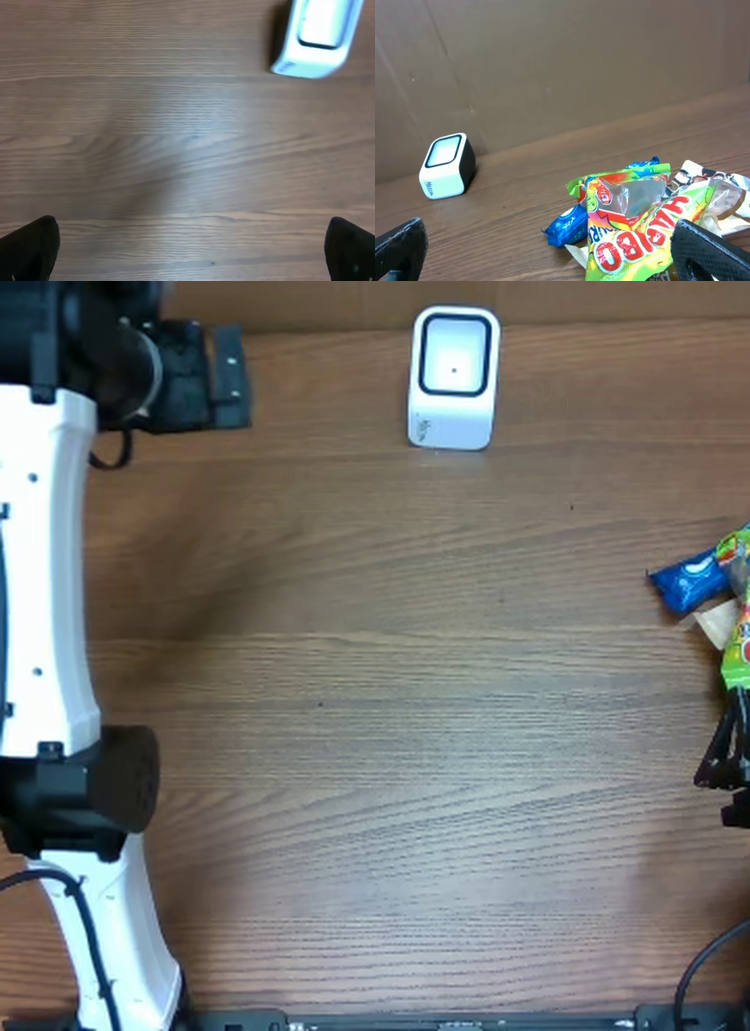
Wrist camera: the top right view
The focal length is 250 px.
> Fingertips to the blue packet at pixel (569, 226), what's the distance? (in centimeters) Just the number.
21.9
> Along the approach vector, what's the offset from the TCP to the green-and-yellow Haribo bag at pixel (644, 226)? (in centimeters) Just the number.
10.7
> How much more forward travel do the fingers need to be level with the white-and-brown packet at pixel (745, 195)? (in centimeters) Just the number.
13.7
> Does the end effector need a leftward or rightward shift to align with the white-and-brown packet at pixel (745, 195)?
right
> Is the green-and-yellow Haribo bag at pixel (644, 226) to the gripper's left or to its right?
right
